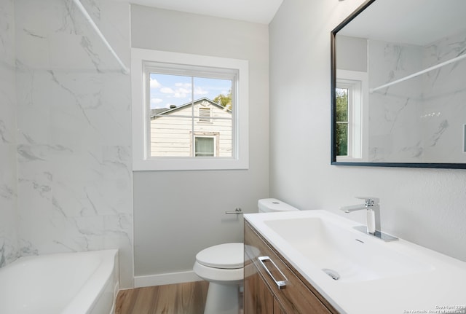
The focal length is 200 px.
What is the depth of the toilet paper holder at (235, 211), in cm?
197.5
